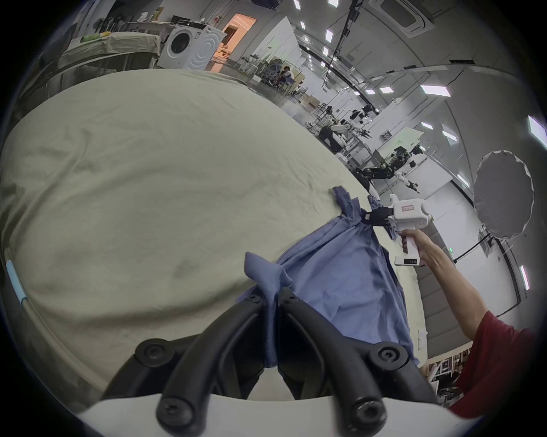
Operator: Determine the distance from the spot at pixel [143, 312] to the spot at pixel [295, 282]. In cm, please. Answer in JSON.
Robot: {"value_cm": 15.6}
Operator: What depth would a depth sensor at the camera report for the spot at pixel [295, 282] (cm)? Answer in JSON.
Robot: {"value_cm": 17.4}
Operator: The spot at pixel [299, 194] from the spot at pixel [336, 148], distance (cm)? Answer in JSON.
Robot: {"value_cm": 393.9}
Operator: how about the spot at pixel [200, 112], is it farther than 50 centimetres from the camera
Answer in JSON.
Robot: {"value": false}
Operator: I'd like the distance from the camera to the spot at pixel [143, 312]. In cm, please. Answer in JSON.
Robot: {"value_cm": 8.7}
